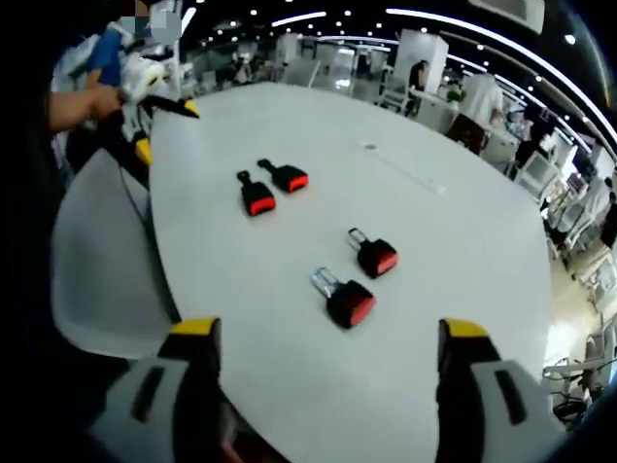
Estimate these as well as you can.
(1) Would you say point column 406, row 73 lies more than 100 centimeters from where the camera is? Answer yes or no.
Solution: yes
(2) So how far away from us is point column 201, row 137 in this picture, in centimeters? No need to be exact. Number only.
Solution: 61
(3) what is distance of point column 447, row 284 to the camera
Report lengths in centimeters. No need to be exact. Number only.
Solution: 29
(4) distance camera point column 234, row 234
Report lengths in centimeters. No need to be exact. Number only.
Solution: 33
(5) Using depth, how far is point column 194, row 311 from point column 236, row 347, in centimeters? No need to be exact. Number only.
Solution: 8
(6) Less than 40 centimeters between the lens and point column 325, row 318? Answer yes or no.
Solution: yes
